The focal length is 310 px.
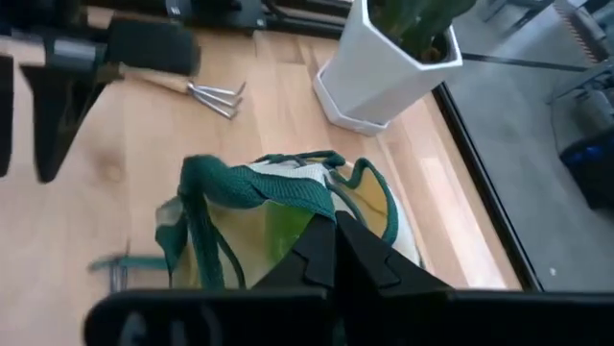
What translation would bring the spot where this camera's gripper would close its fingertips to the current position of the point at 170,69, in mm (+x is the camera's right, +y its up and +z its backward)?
(-84, 74, -60)

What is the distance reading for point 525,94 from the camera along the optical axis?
101.10 inches

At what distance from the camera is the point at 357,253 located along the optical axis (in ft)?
0.241

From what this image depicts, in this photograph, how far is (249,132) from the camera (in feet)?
1.203

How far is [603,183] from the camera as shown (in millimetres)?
2191

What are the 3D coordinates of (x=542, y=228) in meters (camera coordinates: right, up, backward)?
(1.491, -0.357, -1.937)

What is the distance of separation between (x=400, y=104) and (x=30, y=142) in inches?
14.95

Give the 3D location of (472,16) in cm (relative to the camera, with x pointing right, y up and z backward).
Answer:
(151.2, 139.4, -278.8)

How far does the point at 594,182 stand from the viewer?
2238mm

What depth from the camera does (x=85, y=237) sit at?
0.260 m

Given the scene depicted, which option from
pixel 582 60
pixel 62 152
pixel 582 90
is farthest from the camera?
pixel 582 60

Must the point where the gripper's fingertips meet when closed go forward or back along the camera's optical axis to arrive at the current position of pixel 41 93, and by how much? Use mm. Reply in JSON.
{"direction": "forward", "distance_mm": 64}

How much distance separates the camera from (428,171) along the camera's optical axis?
0.460 meters

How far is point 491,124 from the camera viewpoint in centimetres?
218.1

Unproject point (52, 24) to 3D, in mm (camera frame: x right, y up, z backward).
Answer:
(-135, 78, -164)

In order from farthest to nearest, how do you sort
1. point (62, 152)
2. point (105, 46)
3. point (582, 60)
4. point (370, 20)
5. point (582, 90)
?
point (582, 60), point (582, 90), point (370, 20), point (62, 152), point (105, 46)

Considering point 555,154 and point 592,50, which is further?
point 592,50

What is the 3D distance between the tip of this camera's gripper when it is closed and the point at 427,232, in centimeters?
34.4

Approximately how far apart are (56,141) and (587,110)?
3651 mm

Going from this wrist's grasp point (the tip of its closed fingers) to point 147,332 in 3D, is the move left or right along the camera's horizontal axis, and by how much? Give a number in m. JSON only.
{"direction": "left", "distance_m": 0.029}

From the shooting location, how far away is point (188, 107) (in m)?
0.348

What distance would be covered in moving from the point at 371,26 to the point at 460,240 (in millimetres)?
308

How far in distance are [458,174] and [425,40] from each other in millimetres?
240

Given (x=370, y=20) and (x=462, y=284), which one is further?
(x=462, y=284)

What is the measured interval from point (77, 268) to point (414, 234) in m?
0.360

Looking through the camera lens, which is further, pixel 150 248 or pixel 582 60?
pixel 582 60

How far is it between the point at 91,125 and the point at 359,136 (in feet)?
1.025
